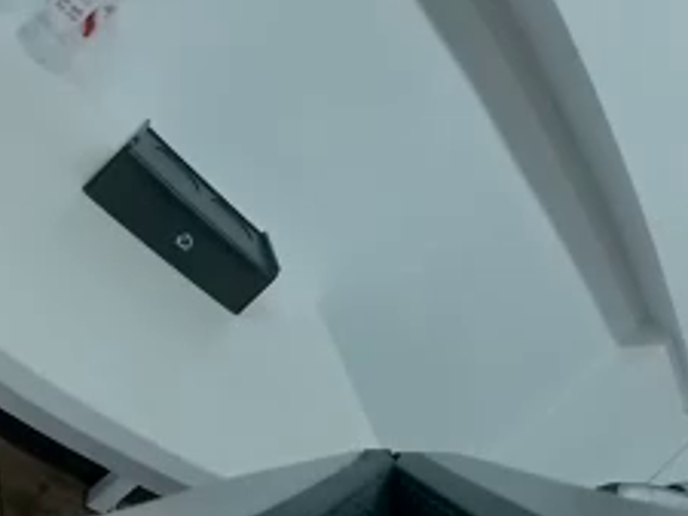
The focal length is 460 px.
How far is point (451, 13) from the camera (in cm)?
83.8
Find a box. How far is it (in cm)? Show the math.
Pixel: (184, 221)
Opposite edges: (112, 157), (264, 290)
Size in the image = √((264 - 112)² + (290 - 157)²) = 202 px
True size ≈ 23.4 cm
Distance from the camera = focal length · true size / size in the image = 460 · 23.4 / 202 = 53.3 cm
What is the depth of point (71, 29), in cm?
56.1
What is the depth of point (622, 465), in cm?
179.7
